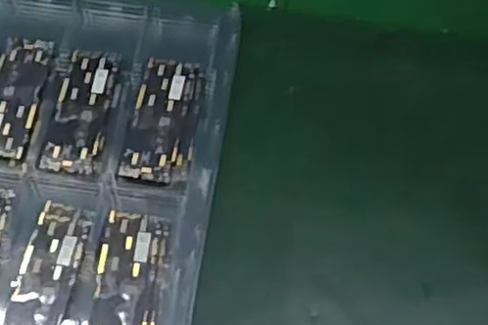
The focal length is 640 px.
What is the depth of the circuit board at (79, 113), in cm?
57.0
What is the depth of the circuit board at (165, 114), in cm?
56.8
